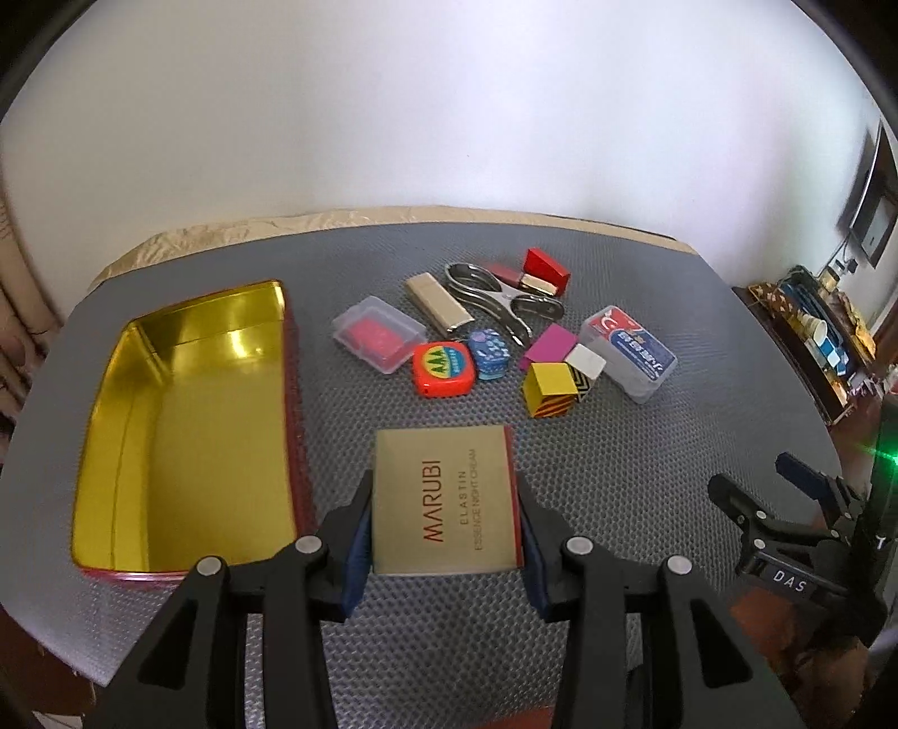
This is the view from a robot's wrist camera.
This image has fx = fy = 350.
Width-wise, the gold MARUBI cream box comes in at 3.9 cm.
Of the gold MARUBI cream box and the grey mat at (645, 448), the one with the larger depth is the grey mat.
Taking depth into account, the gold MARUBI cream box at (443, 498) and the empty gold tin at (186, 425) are 26.7 cm apart.
